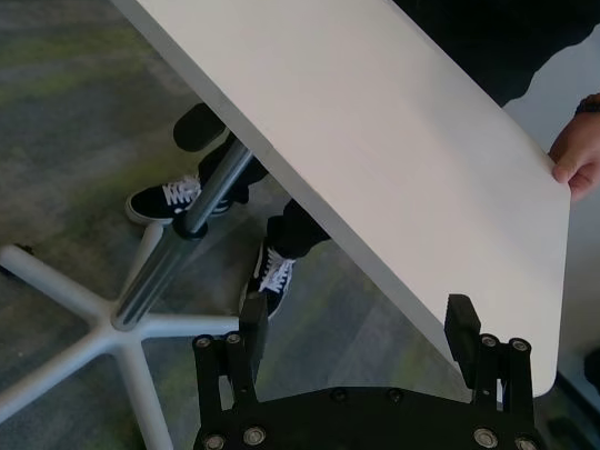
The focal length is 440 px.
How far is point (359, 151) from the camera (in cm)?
29.9
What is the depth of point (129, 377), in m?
0.781
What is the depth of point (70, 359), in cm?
74.2
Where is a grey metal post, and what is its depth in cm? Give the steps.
Position in the image: (173, 249)
Edge pixels: (168, 227), (195, 247)
Size in pixels = √((195 − 168)² + (247 − 227)²) = 34 px
True size ≈ 4.6 cm
Distance from the camera = focal length × true size ÷ size in pixels = 440 × 4.6 ÷ 34 = 59.5 cm
